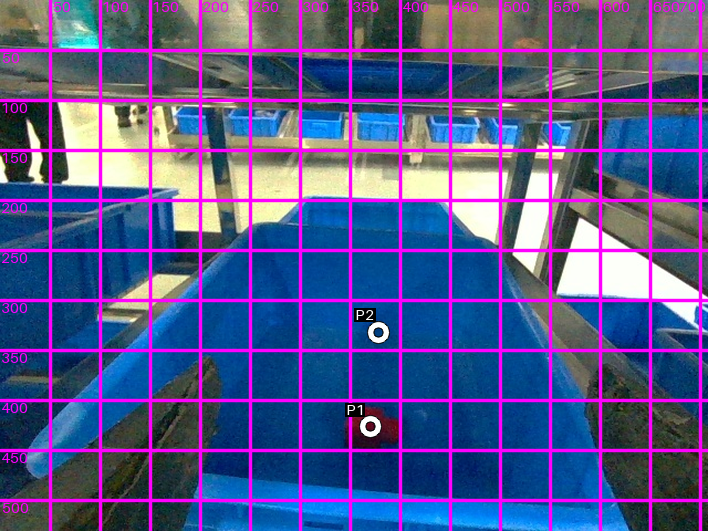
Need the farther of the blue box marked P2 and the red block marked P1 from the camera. the blue box
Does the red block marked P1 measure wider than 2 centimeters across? yes
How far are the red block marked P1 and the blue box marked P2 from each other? approximately 21.8 centimeters
